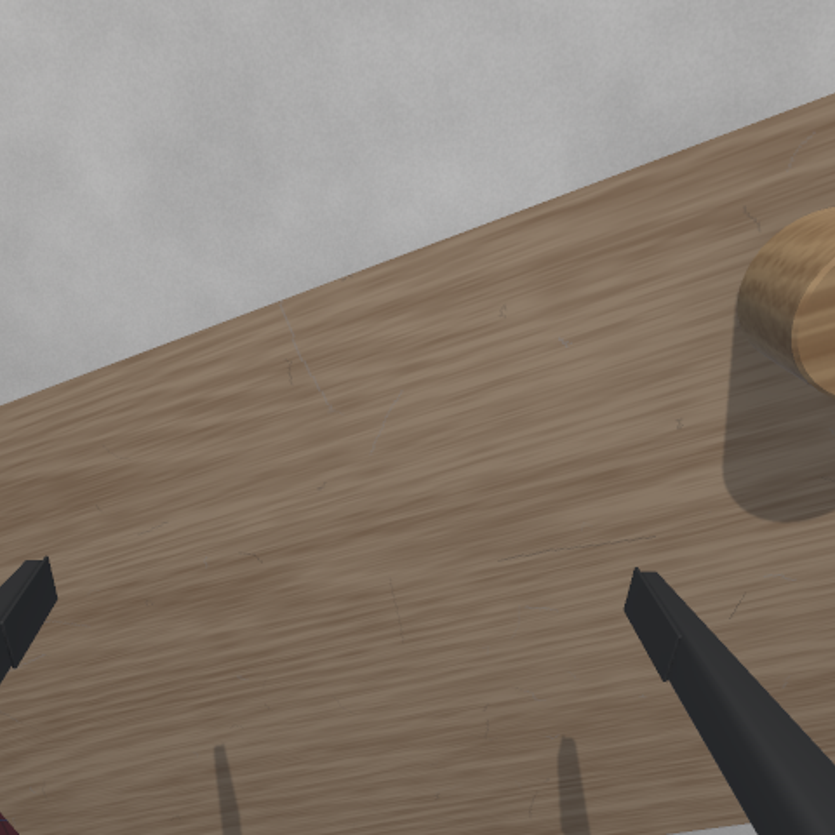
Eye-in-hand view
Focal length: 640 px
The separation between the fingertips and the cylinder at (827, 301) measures 11.1 cm.
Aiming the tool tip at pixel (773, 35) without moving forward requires 8.8 cm to the right and 9.5 cm up.
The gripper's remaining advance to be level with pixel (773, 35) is 5.7 cm.
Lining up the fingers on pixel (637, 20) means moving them 6.1 cm to the right and 9.8 cm up.
